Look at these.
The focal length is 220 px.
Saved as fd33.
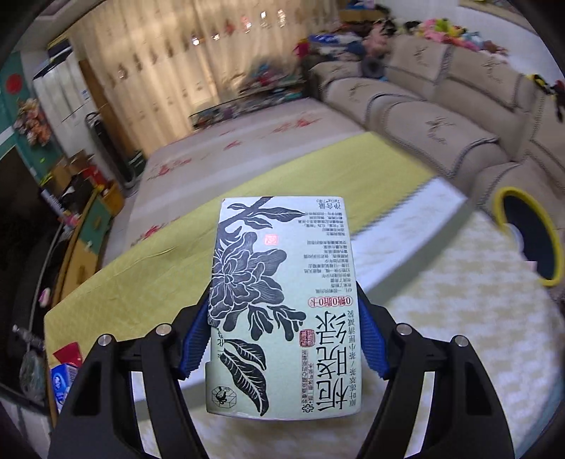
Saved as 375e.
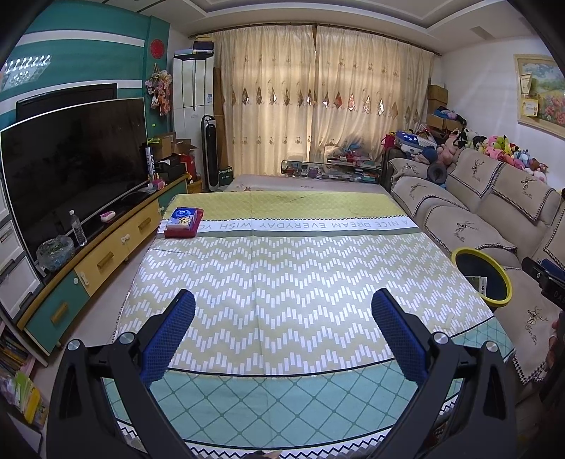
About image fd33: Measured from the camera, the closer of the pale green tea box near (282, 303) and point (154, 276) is the pale green tea box near (282, 303).
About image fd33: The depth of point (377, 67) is 136.9 centimetres.
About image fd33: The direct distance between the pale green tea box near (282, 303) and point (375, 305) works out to 4.2 centimetres.
